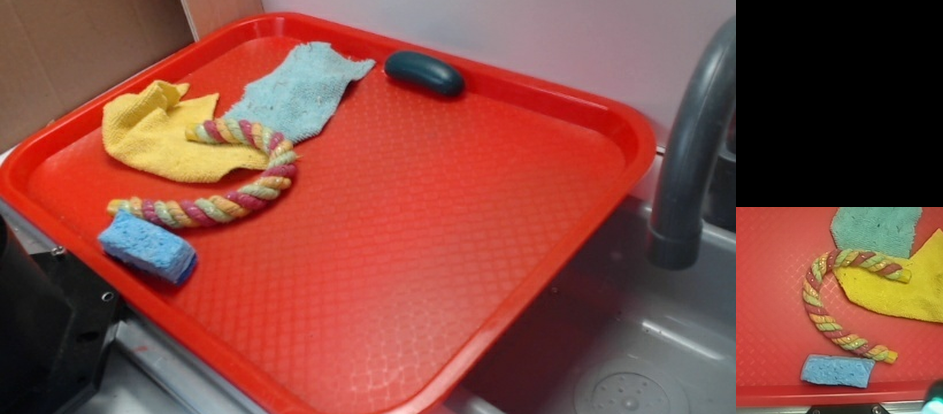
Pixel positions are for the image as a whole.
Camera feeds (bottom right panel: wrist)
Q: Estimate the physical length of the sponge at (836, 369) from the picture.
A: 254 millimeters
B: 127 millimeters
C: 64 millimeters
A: C: 64 millimeters
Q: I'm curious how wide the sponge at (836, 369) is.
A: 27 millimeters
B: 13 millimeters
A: A: 27 millimeters
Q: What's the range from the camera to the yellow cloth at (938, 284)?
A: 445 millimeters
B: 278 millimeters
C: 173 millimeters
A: B: 278 millimeters
